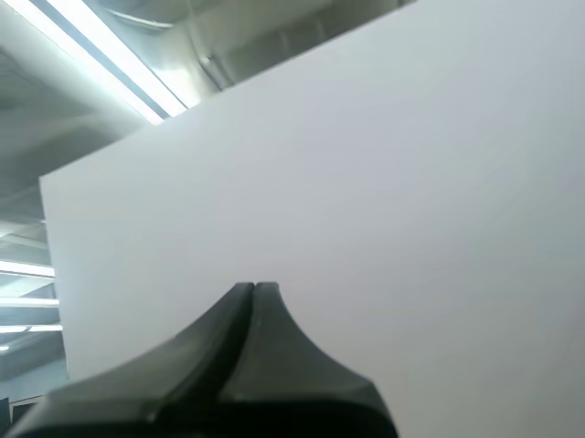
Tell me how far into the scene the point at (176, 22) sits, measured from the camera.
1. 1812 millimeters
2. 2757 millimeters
1
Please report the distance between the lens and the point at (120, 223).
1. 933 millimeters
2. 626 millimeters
2
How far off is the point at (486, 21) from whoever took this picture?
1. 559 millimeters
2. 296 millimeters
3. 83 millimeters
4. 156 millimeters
1
